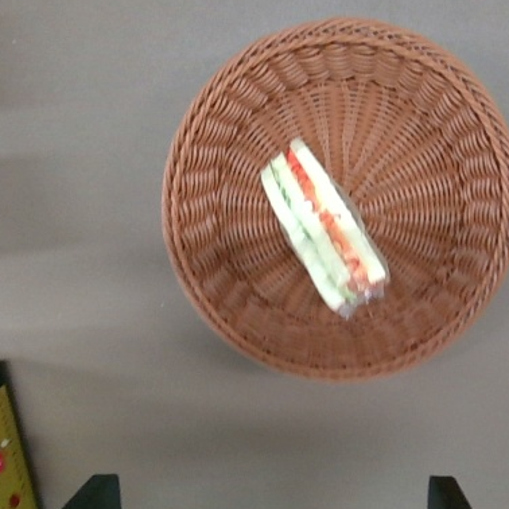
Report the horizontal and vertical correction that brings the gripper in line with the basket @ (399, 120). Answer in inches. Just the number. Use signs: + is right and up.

3.3, 6.6

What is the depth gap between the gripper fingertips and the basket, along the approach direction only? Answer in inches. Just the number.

12.2

